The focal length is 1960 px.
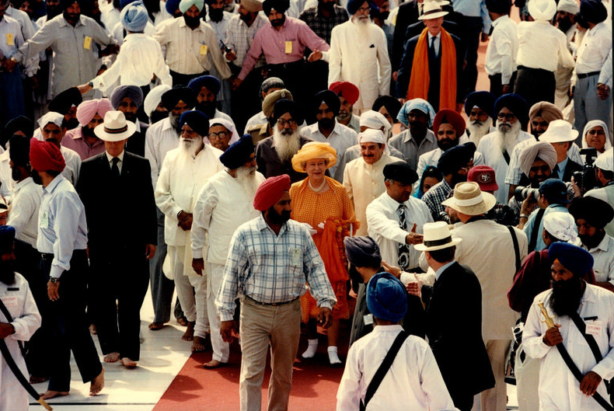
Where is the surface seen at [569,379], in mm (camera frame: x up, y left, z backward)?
(-961, -1448, -10844)

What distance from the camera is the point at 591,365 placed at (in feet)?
35.3

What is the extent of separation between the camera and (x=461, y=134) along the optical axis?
17.2 metres

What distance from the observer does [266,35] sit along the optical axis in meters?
21.9

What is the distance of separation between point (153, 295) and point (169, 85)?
5.35 meters

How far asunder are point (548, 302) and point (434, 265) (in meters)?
0.80

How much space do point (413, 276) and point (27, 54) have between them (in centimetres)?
1109

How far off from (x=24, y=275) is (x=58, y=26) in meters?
9.03

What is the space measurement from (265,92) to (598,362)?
8.24m

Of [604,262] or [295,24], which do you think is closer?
[604,262]

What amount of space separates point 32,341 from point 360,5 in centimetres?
843

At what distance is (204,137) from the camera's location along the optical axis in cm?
1753

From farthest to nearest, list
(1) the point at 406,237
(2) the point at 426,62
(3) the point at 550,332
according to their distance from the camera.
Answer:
1. (2) the point at 426,62
2. (1) the point at 406,237
3. (3) the point at 550,332

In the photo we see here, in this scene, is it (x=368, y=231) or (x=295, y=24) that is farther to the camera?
(x=295, y=24)

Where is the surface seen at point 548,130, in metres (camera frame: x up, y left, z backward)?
(0.65, -2.08, -16.91)

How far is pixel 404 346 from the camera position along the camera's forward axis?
9516 millimetres

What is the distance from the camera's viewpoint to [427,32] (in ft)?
69.3

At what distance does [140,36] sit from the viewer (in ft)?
69.6

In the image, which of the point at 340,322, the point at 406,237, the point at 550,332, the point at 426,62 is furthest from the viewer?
the point at 426,62

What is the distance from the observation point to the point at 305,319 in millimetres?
15102

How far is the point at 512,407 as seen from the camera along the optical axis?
13.7 metres

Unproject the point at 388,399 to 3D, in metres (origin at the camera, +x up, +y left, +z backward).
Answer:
(-0.94, -0.40, -9.48)

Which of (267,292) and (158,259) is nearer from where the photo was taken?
(267,292)
